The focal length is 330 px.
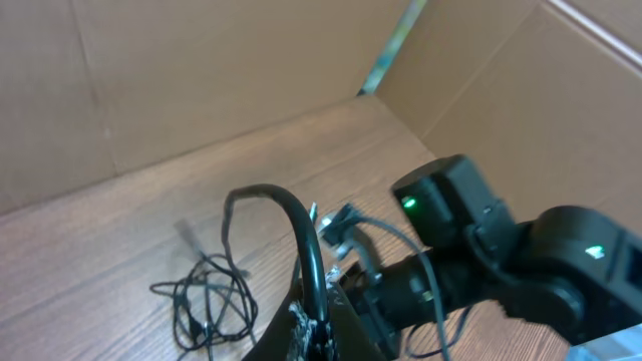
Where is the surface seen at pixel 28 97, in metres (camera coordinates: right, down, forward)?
(-0.374, -0.106, 0.411)

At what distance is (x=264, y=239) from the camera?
629 mm

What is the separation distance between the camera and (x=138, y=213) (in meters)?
0.58

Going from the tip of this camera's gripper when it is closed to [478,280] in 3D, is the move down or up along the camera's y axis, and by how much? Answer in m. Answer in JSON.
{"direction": "down", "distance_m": 0.048}

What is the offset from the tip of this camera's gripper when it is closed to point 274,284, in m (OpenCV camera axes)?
(-0.085, 0.151, 0.490)

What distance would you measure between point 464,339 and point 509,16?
2.221ft

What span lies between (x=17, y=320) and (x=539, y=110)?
3.264 feet

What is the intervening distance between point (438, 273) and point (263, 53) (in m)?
0.51

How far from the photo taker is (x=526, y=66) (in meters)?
0.70

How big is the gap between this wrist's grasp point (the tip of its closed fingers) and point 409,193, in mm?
200

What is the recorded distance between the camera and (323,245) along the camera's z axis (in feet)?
2.17

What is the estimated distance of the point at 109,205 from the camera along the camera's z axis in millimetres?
572

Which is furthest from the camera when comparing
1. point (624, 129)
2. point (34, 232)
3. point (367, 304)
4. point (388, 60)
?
point (388, 60)

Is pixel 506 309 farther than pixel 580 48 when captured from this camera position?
No

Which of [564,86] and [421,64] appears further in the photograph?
[421,64]

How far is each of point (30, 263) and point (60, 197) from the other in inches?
4.66

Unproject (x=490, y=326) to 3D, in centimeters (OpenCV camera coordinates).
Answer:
(35.3, 30.5, 67.9)

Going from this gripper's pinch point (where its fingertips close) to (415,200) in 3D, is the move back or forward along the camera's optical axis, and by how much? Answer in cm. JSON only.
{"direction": "forward", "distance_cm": 18.2}

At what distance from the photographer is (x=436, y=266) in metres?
0.28

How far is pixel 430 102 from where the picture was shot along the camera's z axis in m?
0.90

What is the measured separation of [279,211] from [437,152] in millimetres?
518

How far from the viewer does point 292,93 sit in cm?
76.7

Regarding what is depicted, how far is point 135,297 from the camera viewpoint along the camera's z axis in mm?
504

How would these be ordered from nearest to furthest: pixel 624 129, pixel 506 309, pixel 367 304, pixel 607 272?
pixel 607 272 → pixel 506 309 → pixel 367 304 → pixel 624 129

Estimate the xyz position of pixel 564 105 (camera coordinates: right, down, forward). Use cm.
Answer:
(50.5, -15.7, 67.3)

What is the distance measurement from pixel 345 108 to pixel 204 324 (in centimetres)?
66.3

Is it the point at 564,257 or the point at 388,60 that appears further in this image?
the point at 388,60
